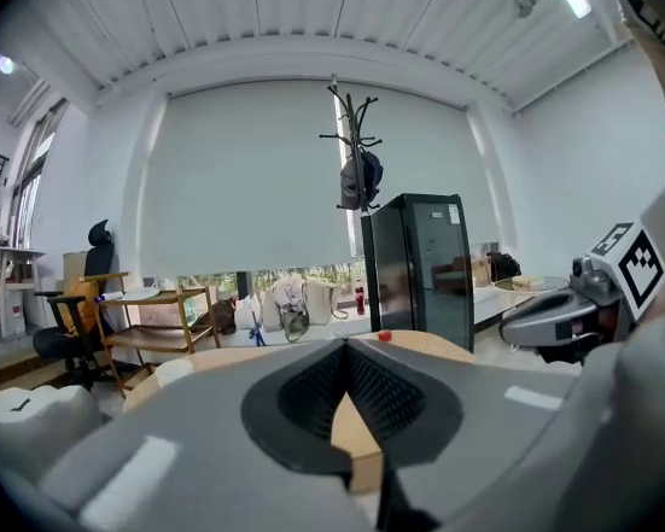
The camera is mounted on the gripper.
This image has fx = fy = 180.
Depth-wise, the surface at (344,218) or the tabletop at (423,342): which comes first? The tabletop at (423,342), it seems.
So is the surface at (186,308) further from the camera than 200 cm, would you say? No
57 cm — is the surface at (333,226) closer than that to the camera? No
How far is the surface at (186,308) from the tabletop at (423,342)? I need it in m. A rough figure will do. Roughly 1.50 m.
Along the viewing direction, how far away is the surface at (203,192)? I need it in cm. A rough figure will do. The surface at (203,192) sits about 120 cm away.
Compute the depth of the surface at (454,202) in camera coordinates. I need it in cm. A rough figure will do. About 81 cm from the camera.
